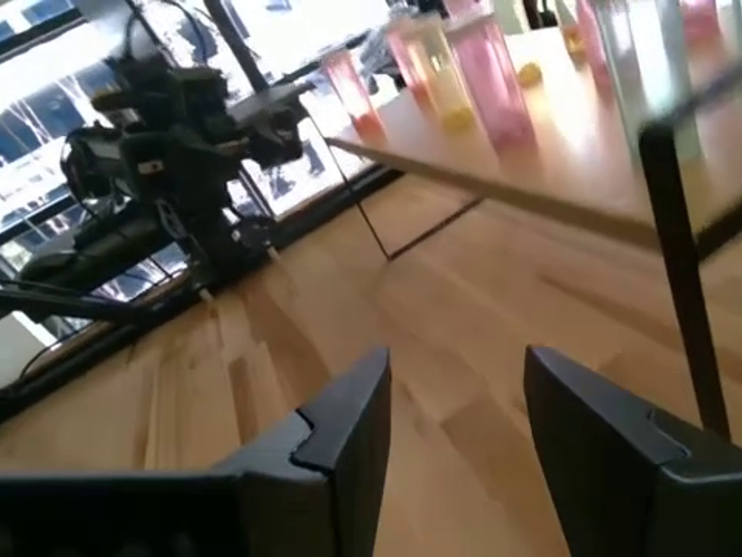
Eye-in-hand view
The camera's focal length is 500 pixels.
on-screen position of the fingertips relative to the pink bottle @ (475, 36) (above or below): below
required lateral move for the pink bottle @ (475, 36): right
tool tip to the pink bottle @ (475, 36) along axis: 159 mm
